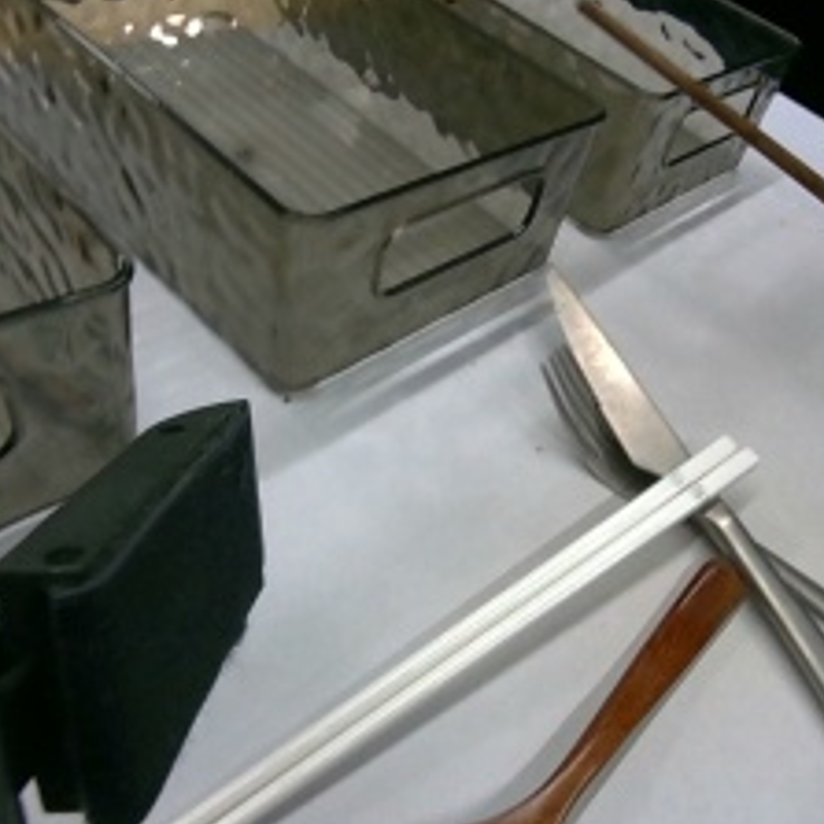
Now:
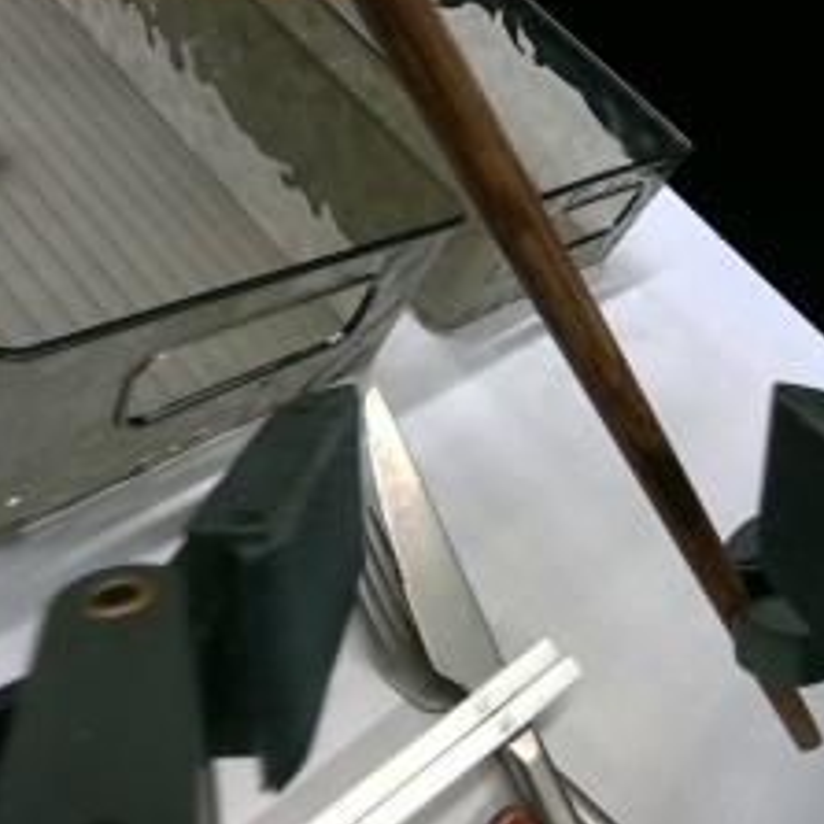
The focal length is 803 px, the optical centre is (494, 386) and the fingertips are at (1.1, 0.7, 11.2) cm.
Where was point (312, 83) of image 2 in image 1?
[469, 46]
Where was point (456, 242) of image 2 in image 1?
[601, 143]
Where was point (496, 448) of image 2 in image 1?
[662, 317]
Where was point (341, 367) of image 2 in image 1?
[524, 262]
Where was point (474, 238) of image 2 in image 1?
[615, 140]
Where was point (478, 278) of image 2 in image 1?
[623, 184]
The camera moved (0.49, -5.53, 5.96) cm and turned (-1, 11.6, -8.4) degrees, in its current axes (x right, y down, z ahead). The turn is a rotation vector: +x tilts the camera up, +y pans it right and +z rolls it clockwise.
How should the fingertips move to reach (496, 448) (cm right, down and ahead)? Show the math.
Same point in image 1: (662, 317)
Lens distortion: small
With the camera's turn undone = (662, 317) rotated by (1, -11.6, 8.4) degrees = (507, 318)
Disparity in y = 318 − 448 = -130 px
Pixels from centre = 318 − 386 = -68 px
Depth = (focal length × move down − pixels from centre × move ahead) / disparity = (803 × (-5.53) − (-68) × 5.96) / (-130) = (-4440.59 − (-405.28)) / (-130) = -4035.31 / (-130) = 31.0 cm
Right of the camera = (x − centre x) × depth / focal length = (496 − 494) × 31.0 / 803 = 0.1 cm
Down from the camera = (y − centre y) × depth / focal length = (448 − 386) × 31.0 / 803 = 2.4 cm
From the fingertips = (right, down, depth) − fingertips = (0.1, 2.4, 31.0) − (1.1, 0.7, 11.2) = (-1.0, 1.7, 19.8) cm
Between the fingers? no
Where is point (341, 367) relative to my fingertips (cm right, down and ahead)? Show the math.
Same point in image 1: (524, 262)
Lens distortion: small
With the camera's turn undone = (524, 262) rotated by (1, -11.6, 8.4) degrees = (380, 240)
Disparity in y = 240 − 367 = -127 px
Pixels from centre = 240 − 386 = -146 px
Depth = (focal length × move down − pixels from centre × move ahead) / disparity = (803 × (-5.53) − (-146) × 5.96) / (-127) = (-4440.59 − (-870.16)) / (-127) = -3570.43 / (-127) = 28.1 cm
Right of the camera = (x − centre x) × depth / focal length = (341 − 494) × 28.1 / 803 = -5.4 cm
Down from the camera = (y − centre y) × depth / focal length = (367 − 386) × 28.1 / 803 = -0.7 cm
From the fingertips = (right, down, depth) − fingertips = (-5.4, -0.7, 28.1) − (1.1, 0.7, 11.2) = (-6.5, -1.4, 16.9) cm
Between the fingers? no
